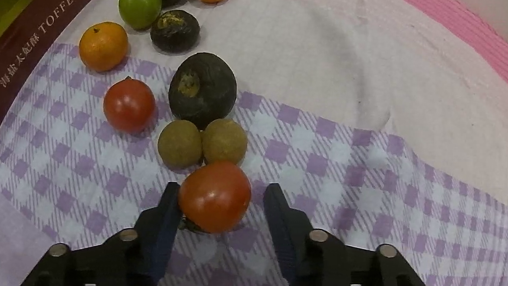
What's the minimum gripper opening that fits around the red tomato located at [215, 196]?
I'd put it at 3.0 cm.
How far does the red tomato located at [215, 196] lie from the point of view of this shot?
Estimated at 9.9 cm.
